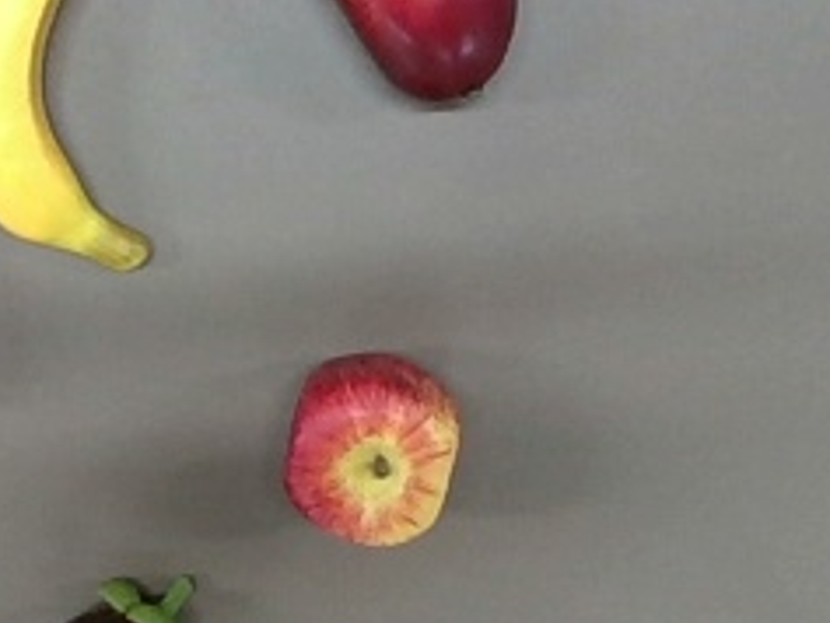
What horizontal direction, left or right, takes the apple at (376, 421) to the banana in this picture?

left

Is the apple more than 10 centimeters wide from edge to edge? Answer yes or no.

no

Does the apple need to move down or up in the image so that it reaches the banana?

up

